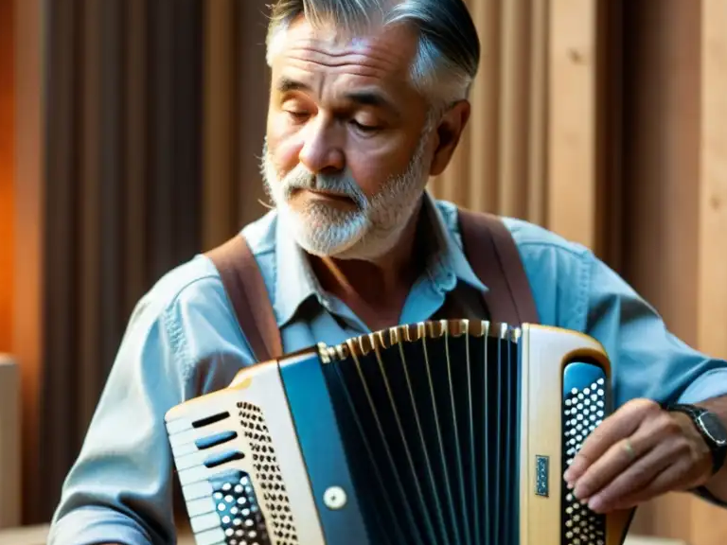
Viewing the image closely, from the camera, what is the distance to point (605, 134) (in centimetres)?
453

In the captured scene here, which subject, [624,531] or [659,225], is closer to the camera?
[624,531]

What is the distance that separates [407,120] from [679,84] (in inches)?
50.7

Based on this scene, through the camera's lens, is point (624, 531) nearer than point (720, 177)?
Yes

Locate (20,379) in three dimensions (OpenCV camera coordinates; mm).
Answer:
(-638, 200, 4846)

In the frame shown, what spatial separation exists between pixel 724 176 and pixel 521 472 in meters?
1.57

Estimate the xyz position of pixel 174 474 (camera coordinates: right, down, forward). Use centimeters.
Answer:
(-24, 26, 332)

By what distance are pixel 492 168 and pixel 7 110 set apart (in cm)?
95

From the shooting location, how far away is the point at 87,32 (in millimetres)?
5076

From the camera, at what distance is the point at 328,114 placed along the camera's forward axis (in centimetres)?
324

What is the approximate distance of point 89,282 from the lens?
5.08 metres

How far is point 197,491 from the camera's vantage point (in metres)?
2.67

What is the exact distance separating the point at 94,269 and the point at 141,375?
75.4 inches

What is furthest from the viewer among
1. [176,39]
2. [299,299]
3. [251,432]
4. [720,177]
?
[176,39]

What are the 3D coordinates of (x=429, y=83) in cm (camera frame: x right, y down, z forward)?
(8, -24, 337)

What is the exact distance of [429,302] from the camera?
3496mm

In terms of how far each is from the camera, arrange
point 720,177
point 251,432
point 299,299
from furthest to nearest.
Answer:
point 720,177 → point 299,299 → point 251,432

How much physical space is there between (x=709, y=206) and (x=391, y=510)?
1729mm

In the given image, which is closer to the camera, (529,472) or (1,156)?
(529,472)

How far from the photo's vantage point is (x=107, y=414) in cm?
319

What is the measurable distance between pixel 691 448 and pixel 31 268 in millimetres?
2134

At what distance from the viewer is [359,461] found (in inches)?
108

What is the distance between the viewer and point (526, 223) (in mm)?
3766
